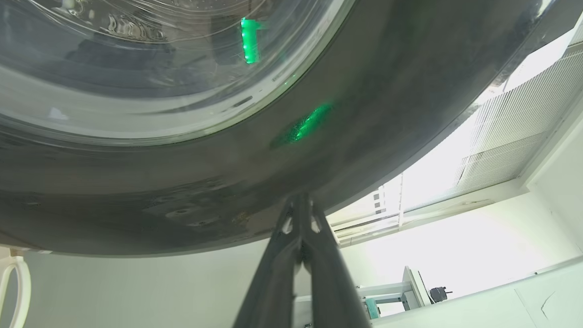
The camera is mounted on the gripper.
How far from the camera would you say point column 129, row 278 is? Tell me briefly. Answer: Roughly 58.1 cm from the viewpoint.
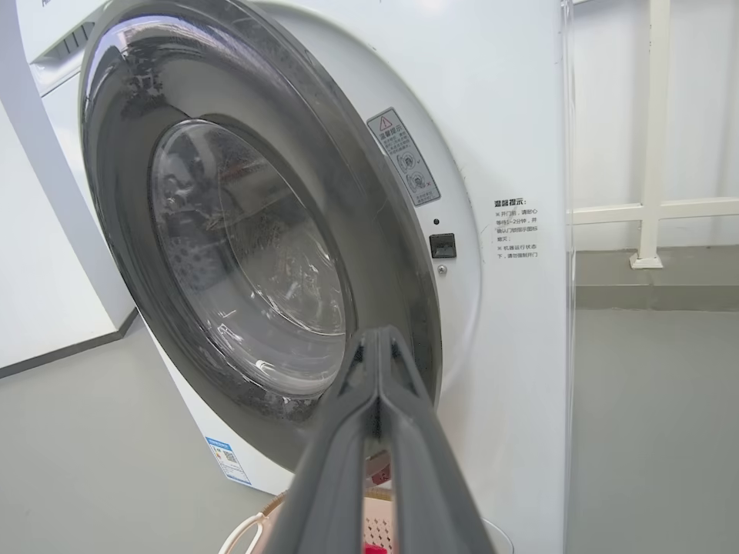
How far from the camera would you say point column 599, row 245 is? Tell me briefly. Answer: Roughly 119.2 cm from the viewpoint.
